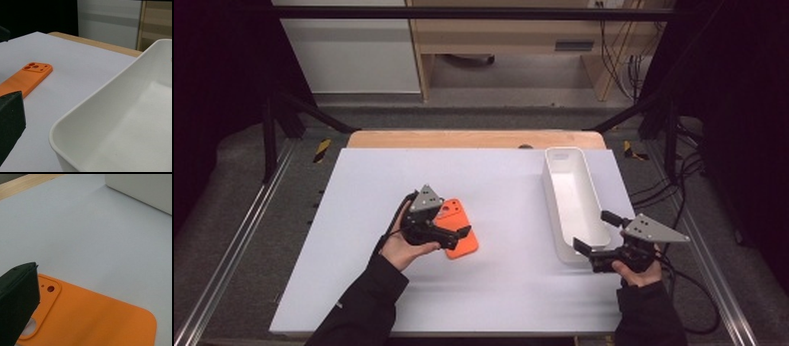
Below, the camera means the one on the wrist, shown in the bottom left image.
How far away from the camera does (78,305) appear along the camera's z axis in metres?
0.18

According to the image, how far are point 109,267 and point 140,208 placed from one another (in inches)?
5.83

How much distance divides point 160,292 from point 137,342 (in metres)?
0.07

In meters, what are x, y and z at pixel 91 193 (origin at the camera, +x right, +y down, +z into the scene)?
(0.011, -0.132, 0.343)

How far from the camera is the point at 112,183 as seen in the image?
0.34 meters

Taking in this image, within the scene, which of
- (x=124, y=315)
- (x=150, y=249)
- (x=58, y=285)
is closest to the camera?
(x=124, y=315)

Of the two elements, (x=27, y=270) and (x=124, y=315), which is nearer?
(x=27, y=270)

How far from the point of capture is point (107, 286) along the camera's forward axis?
21.0cm

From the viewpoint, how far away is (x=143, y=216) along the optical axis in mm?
294

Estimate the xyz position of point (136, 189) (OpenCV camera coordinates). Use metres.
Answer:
(0.092, -0.128, 0.306)

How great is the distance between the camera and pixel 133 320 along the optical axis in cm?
17.2

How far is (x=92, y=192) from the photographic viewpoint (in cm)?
34.4

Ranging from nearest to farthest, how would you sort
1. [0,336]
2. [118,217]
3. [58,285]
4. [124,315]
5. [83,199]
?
1. [0,336]
2. [124,315]
3. [58,285]
4. [118,217]
5. [83,199]

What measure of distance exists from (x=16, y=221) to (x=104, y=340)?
0.763ft

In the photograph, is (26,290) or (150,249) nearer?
(26,290)

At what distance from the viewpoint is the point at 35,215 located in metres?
0.30

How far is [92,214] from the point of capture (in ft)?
0.99

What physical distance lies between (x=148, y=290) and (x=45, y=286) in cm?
12.1

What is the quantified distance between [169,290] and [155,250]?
2.63 inches

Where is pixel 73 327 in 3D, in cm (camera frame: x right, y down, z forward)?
(-1.2, 6.6, 17.0)

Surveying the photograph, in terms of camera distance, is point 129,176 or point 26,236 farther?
point 129,176

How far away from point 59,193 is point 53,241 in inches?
5.22

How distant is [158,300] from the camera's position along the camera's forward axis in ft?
0.64
